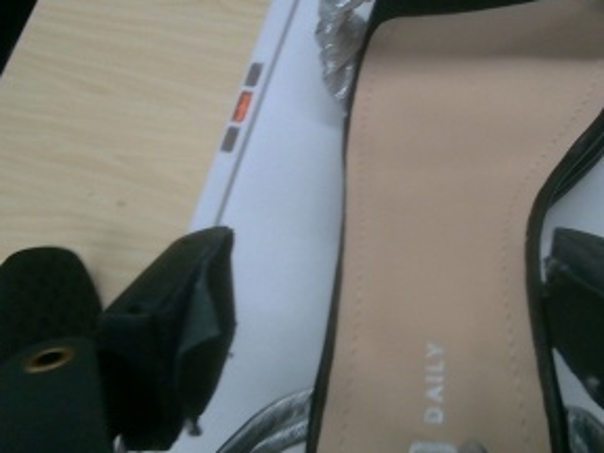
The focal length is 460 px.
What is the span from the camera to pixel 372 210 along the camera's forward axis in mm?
117

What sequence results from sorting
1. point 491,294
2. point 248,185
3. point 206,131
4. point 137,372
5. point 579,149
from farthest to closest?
point 206,131 > point 248,185 > point 579,149 > point 491,294 > point 137,372

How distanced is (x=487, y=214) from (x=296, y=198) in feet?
0.195

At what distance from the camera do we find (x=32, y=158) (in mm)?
409

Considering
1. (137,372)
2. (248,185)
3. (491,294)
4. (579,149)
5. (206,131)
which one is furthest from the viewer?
(206,131)

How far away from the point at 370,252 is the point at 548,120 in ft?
0.209

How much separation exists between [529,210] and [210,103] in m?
0.304

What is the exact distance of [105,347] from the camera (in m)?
0.069

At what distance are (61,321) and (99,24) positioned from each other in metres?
0.270

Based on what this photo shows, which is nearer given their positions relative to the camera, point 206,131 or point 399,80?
point 399,80

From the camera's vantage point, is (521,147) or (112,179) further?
(112,179)

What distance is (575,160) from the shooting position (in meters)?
0.116

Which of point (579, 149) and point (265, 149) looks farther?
point (265, 149)

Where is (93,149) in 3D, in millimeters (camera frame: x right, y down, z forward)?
(-171, -63, 393)

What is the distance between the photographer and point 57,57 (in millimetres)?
426

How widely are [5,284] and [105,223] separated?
101 mm

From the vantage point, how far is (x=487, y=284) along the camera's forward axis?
0.099 m

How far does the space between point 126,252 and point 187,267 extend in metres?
0.304

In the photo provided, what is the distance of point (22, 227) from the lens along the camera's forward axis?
0.396m

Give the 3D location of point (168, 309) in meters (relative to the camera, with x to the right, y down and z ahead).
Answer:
(-0.020, 0.012, 0.071)

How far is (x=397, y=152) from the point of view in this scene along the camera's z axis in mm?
126

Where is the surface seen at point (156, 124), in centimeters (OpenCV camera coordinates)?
(-11.7, -8.2, 38.0)

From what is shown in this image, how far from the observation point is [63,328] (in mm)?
302
